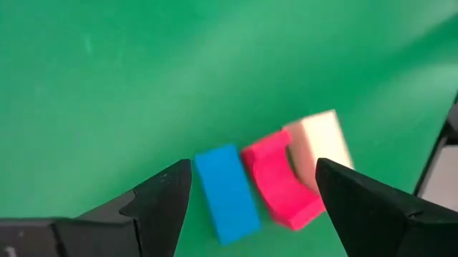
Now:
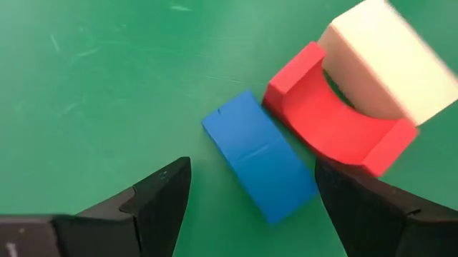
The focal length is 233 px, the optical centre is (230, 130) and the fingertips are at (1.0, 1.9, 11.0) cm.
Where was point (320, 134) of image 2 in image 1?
[272, 191]
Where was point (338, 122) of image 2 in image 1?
[284, 185]
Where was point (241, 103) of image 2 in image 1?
[226, 153]
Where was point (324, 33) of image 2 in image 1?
[294, 125]
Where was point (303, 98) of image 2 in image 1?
[269, 163]
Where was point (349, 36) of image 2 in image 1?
[309, 133]
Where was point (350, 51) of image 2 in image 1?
[306, 143]
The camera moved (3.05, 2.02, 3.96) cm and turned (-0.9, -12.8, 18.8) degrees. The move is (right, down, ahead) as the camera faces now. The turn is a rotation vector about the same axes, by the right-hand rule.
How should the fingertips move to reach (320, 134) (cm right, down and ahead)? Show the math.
Same point in image 1: (272, 191)
Lens distortion: small
With the camera's turn undone = (272, 191) rotated by (0.9, 12.8, -18.8) degrees = (347, 165)
Disparity in y = 165 - 134 = 31 px
Pixels from centre = 165 - 130 = 35 px
Depth = (focal length * move down - pixels from centre * move ahead) / disparity = (233 * 2.02 - 35 * 3.96) / 31 = (470.66 - 138.6) / 31 = 332.06 / 31 = 10.7 cm
Right of the camera = (x - centre x) * depth / focal length = (320 - 230) * 10.7 / 233 = 4.1 cm
Down from the camera = (y - centre y) * depth / focal length = (134 - 130) * 10.7 / 233 = 0.2 cm
From the fingertips = (right, down, depth) - fingertips = (4.1, 0.2, 10.7) - (1.0, 1.9, 11.0) = (3.1, -1.7, -0.3) cm
Between the fingers? maybe
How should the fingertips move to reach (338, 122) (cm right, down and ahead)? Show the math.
Same point in image 1: (284, 185)
Lens distortion: small
With the camera's turn undone = (284, 185) rotated by (0.9, 12.8, -18.8) degrees = (358, 155)
Disparity in y = 155 - 122 = 33 px
Pixels from centre = 155 - 130 = 25 px
Depth = (focal length * move down - pixels from centre * move ahead) / disparity = (233 * 2.02 - 25 * 3.96) / 33 = (470.66 - 99) / 33 = 371.66 / 33 = 11.3 cm
Right of the camera = (x - centre x) * depth / focal length = (338 - 230) * 11.3 / 233 = 5.2 cm
Down from the camera = (y - centre y) * depth / focal length = (122 - 130) * 11.3 / 233 = -0.4 cm
From the fingertips = (right, down, depth) - fingertips = (5.2, -0.4, 11.3) - (1.0, 1.9, 11.0) = (4.2, -2.3, 0.3) cm
Between the fingers? no
